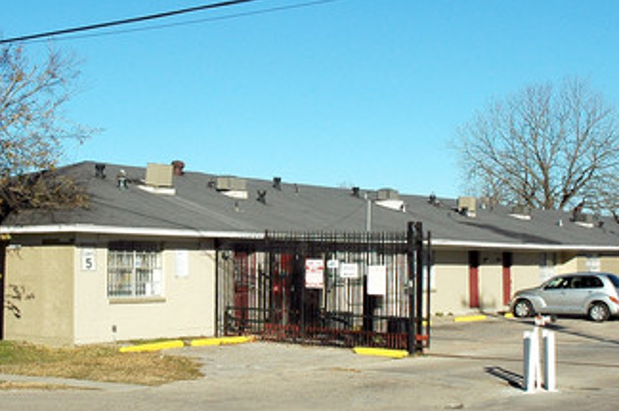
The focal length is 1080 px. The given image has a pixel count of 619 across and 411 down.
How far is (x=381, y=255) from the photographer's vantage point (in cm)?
2354

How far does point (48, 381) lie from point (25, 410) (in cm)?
373

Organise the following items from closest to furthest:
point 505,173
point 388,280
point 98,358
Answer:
1. point 98,358
2. point 388,280
3. point 505,173

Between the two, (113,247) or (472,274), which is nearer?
(113,247)

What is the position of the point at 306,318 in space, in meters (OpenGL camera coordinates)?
(-0.08, -2.64, -25.63)

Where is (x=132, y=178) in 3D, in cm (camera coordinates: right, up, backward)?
(-488, 73, -2960)

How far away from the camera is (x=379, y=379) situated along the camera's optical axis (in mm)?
19056

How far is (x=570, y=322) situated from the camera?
35.6 meters

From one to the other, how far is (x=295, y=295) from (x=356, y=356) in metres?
3.39

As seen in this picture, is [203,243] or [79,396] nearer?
[79,396]

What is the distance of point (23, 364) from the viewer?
20.6 meters

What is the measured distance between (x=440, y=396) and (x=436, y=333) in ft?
41.8

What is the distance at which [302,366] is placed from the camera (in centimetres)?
2129

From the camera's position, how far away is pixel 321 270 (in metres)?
24.4

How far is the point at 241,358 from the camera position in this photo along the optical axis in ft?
72.9

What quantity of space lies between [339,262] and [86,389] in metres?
9.61

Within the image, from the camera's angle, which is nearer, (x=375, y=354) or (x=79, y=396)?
(x=79, y=396)

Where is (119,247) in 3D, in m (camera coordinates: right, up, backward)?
(-4.21, -0.94, -23.80)

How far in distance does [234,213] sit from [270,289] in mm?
4110

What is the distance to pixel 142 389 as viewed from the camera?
1750cm

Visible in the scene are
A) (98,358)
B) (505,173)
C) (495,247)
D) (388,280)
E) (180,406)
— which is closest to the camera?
(180,406)

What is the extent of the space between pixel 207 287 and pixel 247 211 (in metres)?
5.00

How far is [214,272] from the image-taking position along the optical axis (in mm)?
26368
